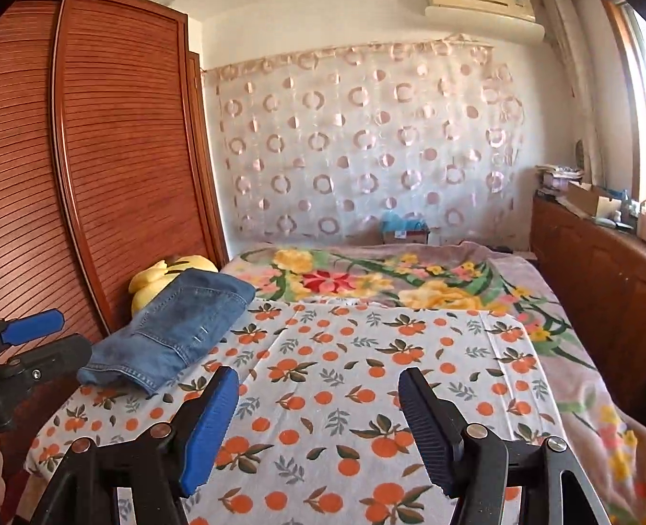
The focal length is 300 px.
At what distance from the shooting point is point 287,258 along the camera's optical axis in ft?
4.526

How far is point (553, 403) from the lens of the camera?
0.832 feet

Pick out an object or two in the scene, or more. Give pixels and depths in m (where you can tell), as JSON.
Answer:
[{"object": "orange-print sheet", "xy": [369, 378], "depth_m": 0.354}, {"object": "wooden wardrobe", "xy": [57, 186]}]

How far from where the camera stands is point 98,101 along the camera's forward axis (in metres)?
0.663

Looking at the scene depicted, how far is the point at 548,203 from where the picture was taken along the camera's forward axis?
5.151 feet

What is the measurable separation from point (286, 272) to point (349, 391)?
969 mm

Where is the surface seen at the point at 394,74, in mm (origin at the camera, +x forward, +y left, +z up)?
(1722, -486, 1312)

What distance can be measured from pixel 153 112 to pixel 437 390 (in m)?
1.273

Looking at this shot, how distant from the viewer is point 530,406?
0.856 feet

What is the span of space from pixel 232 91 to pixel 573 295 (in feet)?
8.786

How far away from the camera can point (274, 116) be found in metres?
1.995

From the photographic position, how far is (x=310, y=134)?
6.568ft

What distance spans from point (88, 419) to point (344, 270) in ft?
3.621

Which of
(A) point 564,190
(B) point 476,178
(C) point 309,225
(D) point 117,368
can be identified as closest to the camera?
(D) point 117,368

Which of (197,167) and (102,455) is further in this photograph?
(197,167)

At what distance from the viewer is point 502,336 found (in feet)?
1.281

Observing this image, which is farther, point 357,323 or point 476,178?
point 476,178

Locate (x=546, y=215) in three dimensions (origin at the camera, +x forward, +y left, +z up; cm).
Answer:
(160.8, -151.1, 36.9)
